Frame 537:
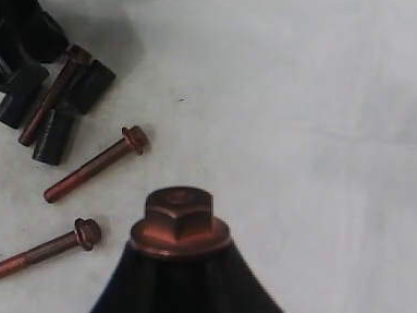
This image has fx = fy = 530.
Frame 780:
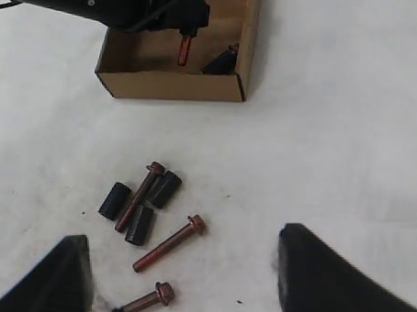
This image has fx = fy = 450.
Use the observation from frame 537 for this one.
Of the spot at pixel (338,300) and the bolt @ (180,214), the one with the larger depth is the spot at pixel (338,300).
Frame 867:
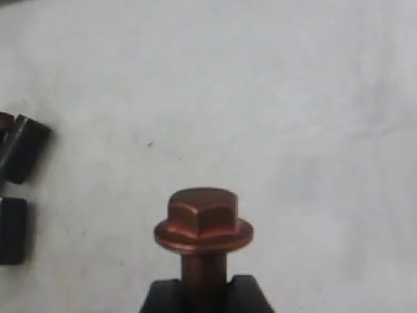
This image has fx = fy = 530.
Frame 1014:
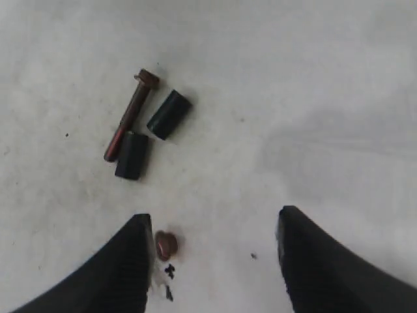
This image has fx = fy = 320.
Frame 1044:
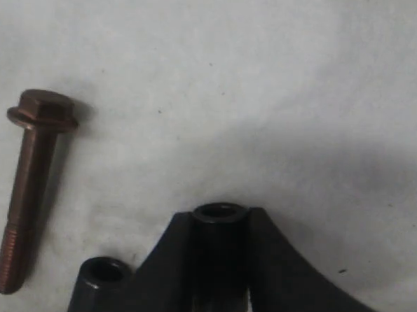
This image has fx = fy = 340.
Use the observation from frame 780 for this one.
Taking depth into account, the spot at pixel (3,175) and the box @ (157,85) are 19.1 cm apart.
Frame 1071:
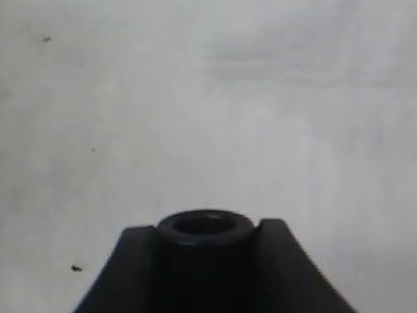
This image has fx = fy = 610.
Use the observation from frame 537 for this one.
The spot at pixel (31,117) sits 34.2 cm from the camera.
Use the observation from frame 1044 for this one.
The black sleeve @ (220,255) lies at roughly 10.5 cm from the camera.
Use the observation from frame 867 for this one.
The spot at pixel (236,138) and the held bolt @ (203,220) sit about 15.8 cm from each other.
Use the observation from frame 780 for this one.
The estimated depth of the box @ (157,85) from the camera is 45.1 cm.
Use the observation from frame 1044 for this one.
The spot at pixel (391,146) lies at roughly 11.1 cm from the camera.
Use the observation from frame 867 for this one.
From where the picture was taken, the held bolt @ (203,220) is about 9.5 cm away.
